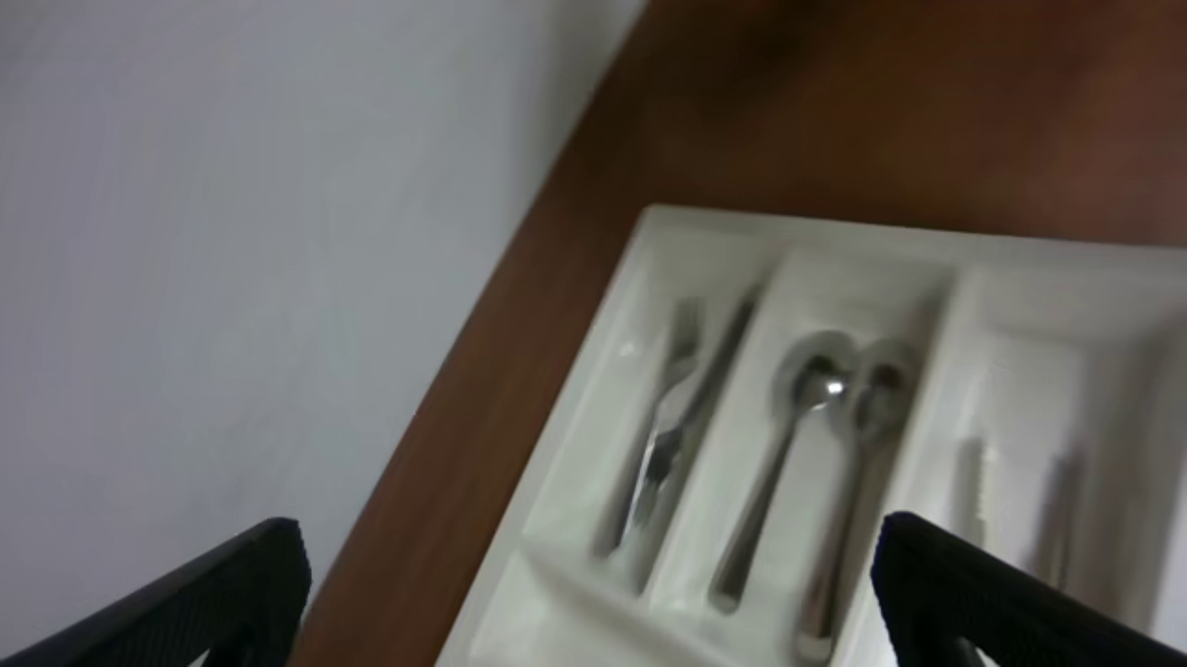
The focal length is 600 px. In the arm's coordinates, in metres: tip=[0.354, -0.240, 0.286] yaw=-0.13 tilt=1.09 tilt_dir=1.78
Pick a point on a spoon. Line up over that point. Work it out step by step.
Spoon: pixel (818, 364)
Going straight down, the gripper lands at: (892, 643)
Gap right in the picture ≈ -0.008 m
Gap up in the picture ≈ 0.158 m
Picture right, in the arm's axes = (cos(yaw), sin(yaw)) = (cos(-0.13), sin(-0.13)) = (0.992, -0.130)
Picture up, in the arm's axes = (-sin(yaw), cos(yaw)) = (0.130, 0.992)
Move = gap right · picture right + gap up · picture up = -0.008 · (0.992, -0.130) + 0.158 · (0.130, 0.992) = (0.013, 0.158) m
Target = tip + move = (0.354, -0.240) + (0.013, 0.158) = (0.367, -0.082) m
Distance to move = √(0.013² + 0.158²) = 0.159 m
Already lined up (within 0.02 m)? 0.159 ≥ 0.02, so no
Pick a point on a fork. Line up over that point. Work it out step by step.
Fork: pixel (657, 447)
Going straight down, the gripper lands at: (892, 643)
Gap right in the picture ≈ -0.122 m
Gap up in the picture ≈ 0.123 m
Picture right, in the arm's axes = (cos(yaw), sin(yaw)) = (cos(-0.13), sin(-0.13)) = (0.992, -0.130)
Picture up, in the arm's axes = (-sin(yaw), cos(yaw)) = (0.130, 0.992)
Move = gap right · picture right + gap up · picture up = -0.122 · (0.992, -0.130) + 0.123 · (0.130, 0.992) = (-0.105, 0.138) m
Target = tip + move = (0.354, -0.240) + (-0.105, 0.138) = (0.249, -0.102) m
Distance to move = √((-0.105)² + 0.138²) = 0.173 m
Already lined up (within 0.02 m)? 0.173 ≥ 0.02, so no
